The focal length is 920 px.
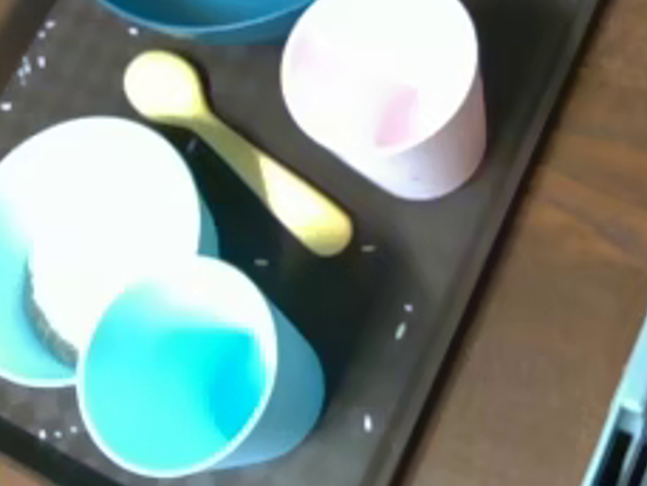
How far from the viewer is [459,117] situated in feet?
1.100

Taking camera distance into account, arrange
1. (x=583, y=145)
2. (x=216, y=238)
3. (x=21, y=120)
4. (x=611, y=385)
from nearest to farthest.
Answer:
1. (x=611, y=385)
2. (x=583, y=145)
3. (x=216, y=238)
4. (x=21, y=120)

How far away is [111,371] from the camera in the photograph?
0.355 metres

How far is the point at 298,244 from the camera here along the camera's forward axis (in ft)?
1.394

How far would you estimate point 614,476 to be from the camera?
281 mm

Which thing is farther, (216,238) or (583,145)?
(216,238)

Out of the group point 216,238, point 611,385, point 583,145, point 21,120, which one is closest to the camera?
point 611,385

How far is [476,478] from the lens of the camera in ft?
1.222

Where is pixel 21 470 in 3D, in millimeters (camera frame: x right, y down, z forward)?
(-132, 100, 433)

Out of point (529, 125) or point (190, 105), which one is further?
point (190, 105)

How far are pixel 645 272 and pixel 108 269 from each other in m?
0.245

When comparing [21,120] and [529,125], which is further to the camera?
[21,120]

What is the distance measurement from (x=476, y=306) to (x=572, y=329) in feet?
0.138

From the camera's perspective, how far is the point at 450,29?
1.132ft

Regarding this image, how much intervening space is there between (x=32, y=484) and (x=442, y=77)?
260 mm

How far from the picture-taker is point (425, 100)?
380 millimetres

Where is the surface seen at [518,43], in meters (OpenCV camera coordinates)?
(0.092, -0.093, 0.419)

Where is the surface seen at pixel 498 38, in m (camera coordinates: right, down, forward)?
(0.083, -0.097, 0.423)

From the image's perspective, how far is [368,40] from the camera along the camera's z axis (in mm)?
372

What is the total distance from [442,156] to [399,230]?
0.062 m

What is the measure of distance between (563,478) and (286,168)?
0.610ft

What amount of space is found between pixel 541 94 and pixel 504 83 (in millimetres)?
18

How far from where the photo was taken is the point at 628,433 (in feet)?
0.902
